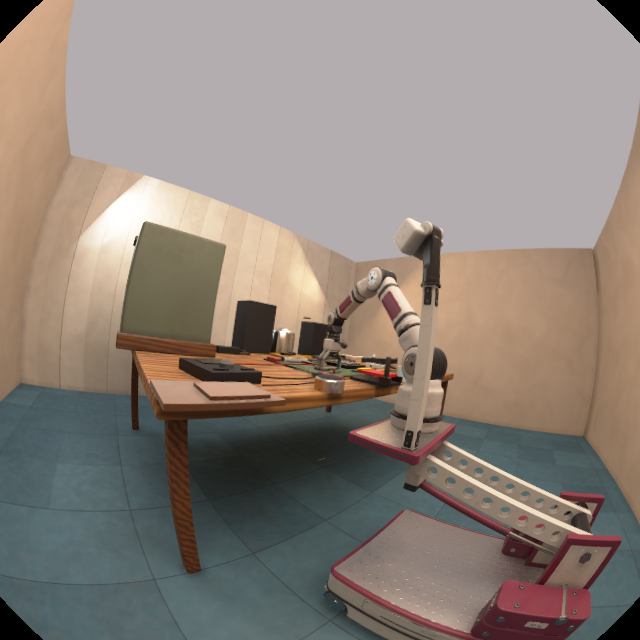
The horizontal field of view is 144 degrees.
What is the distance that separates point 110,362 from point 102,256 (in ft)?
3.855

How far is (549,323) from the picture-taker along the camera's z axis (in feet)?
8.198

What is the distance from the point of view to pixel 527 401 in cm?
257.2

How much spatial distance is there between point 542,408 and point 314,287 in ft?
13.362

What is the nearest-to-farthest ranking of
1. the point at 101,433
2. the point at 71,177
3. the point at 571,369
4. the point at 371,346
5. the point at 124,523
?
the point at 124,523 < the point at 101,433 < the point at 71,177 < the point at 571,369 < the point at 371,346

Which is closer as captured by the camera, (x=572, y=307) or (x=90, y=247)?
(x=90, y=247)

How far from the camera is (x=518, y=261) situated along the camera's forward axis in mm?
2897

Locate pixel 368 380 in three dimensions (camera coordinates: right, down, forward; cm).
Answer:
(23.8, 29.7, 121.3)

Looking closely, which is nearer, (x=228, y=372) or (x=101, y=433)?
(x=228, y=372)

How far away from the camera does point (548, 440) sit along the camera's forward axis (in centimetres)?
197.4

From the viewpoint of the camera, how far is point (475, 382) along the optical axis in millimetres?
3187

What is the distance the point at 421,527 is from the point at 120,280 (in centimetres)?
326.8

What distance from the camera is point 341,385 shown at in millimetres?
952

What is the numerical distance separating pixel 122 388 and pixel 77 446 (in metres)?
1.379

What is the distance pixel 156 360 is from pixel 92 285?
2.060 m

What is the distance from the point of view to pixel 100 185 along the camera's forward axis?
6.057 ft

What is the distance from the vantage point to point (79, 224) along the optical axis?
175.4 cm

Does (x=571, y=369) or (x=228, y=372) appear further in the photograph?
(x=571, y=369)

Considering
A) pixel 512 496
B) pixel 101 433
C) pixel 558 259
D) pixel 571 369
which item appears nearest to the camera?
pixel 512 496

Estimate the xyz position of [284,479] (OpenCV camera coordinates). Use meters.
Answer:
(-0.235, 1.057, 1.451)

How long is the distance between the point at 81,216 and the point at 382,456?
393.5 centimetres

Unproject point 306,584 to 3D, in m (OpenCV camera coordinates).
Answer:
(-0.052, 1.019, 0.601)

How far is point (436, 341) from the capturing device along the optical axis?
373.5cm
